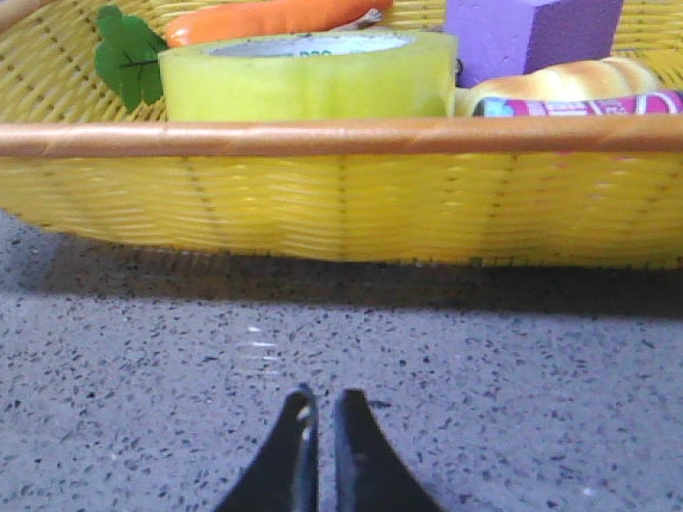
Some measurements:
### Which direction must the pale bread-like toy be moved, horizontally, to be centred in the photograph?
left

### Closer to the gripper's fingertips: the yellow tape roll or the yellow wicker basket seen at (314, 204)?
yellow wicker basket

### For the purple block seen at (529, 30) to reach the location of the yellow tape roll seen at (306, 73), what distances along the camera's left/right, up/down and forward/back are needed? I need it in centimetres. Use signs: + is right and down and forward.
-9.9, 4.7, -8.3

